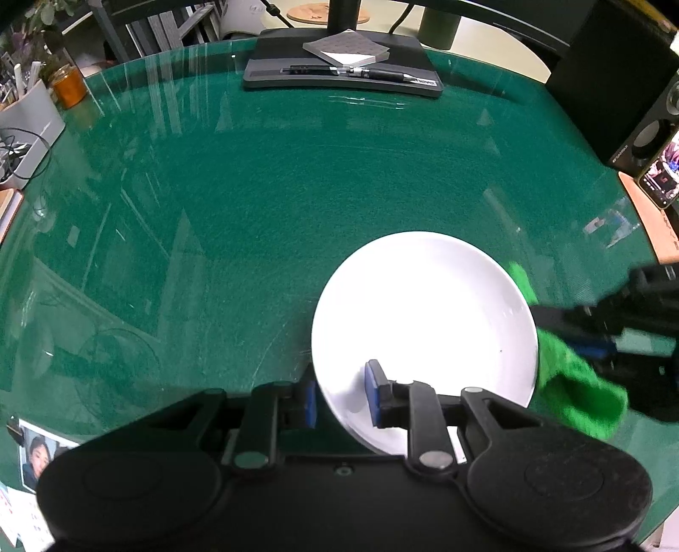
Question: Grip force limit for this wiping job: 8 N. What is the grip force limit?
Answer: 8 N

Question: From the shallow round white ceramic bowl at pixel column 425, row 323, how far is point column 209, row 267?
Answer: Looks like 5.1 inches.

Question: How far into the scene is point column 179, row 248, counting from the camera?
Answer: Estimated at 7.2 inches.

Question: Between point column 362, row 211 and the shallow round white ceramic bowl at pixel column 425, row 323, which is further from where the shot was taken?
Answer: point column 362, row 211

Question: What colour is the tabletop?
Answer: The tabletop is dark green.

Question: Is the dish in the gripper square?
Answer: No, the dish at the gripper is round.

Question: Estimate depth: point column 256, row 138.
Answer: It's 8.9 inches away.

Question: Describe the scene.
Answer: A black gripper holds the edge of a round white dish over a green tabletop, while another black gripper on the right is by a bright green cloth. At the far side of the table, a pen lies on a dark stand base. A speaker and a phone are on the right, and a container of pens is on the left.

